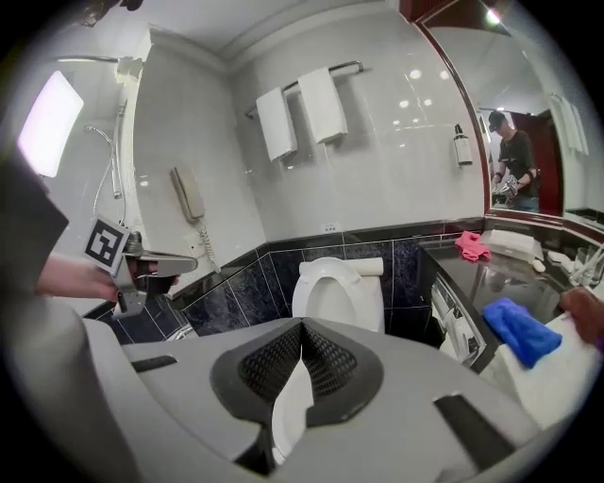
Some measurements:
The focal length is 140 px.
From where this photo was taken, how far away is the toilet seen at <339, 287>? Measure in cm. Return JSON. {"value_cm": 53.1}
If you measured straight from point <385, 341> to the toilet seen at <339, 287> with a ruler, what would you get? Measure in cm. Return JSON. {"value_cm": 48.5}
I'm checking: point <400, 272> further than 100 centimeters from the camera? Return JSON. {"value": false}
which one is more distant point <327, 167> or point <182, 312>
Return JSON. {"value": "point <327, 167>"}
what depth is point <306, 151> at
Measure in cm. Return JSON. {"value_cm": 59.1}
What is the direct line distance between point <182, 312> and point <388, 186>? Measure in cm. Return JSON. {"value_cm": 92.6}
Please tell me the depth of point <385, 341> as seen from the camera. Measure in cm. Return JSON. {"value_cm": 6.7}
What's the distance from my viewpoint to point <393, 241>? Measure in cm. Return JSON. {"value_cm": 58.5}
